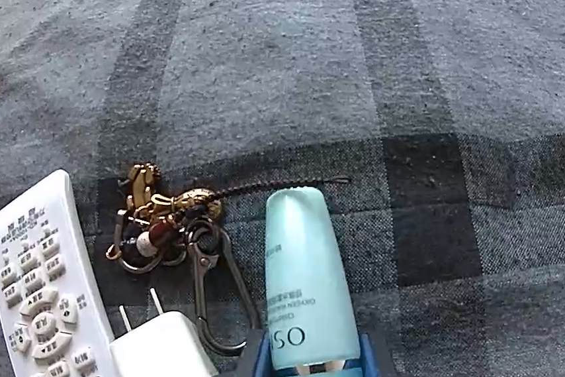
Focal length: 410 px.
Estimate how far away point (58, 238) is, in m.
0.128
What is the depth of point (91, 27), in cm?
18.4
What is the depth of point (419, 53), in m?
0.155
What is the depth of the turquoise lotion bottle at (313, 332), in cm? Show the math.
True span ≈ 2.4 cm
Edge pixels: (270, 338), (355, 327)
Apparent span = √((355 − 270)² + (338 − 327)²) = 86 px
Distance from the camera = focal length × true span / apparent span = 410 × 2.4 / 86 = 11.4 cm
